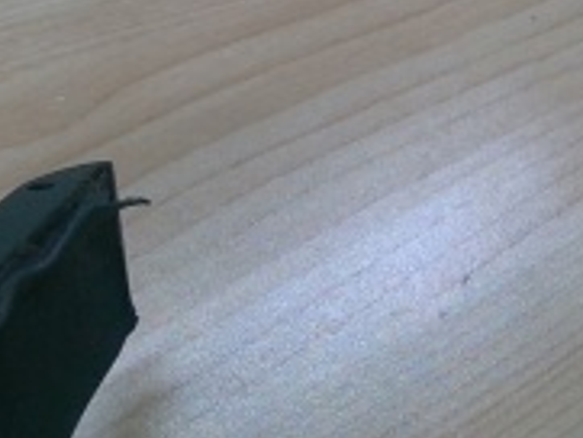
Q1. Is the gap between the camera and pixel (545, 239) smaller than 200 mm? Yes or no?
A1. Yes.

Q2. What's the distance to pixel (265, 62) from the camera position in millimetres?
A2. 166 mm.

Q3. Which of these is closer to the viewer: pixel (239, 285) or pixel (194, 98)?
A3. Pixel (239, 285).

